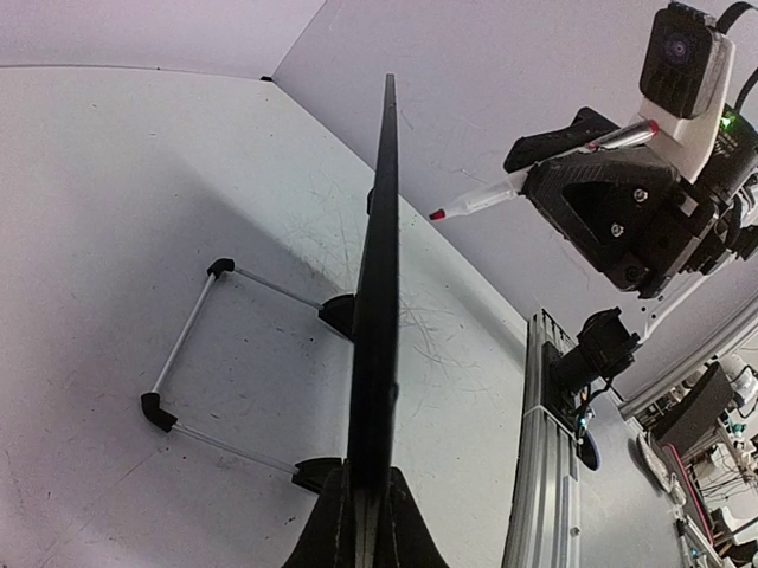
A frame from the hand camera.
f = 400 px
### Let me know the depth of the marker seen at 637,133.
Roughly 0.162 m.

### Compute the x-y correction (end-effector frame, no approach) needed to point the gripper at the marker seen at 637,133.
Adjust 0.134 m right and 0.082 m up.

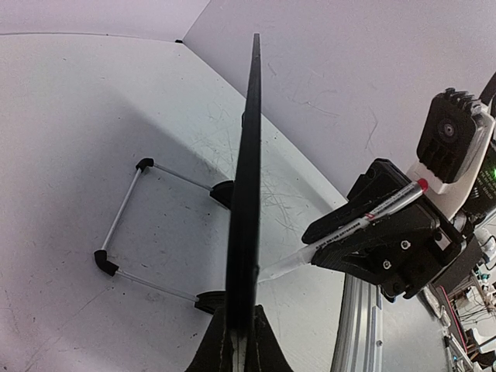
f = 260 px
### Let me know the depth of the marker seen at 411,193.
Roughly 0.146 m.

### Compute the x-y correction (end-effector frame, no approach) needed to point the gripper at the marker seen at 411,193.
Adjust 0.108 m right and 0.017 m up.

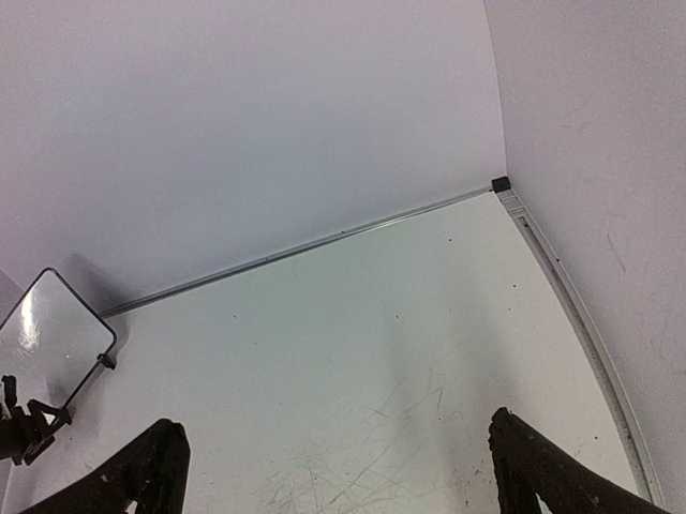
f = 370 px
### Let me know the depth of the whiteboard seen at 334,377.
Roughly 0.451 m.

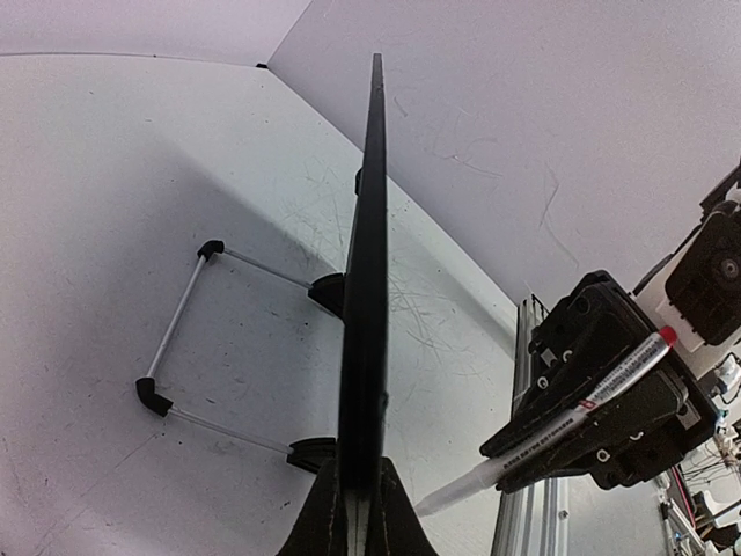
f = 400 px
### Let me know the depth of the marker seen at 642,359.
Roughly 0.124 m.

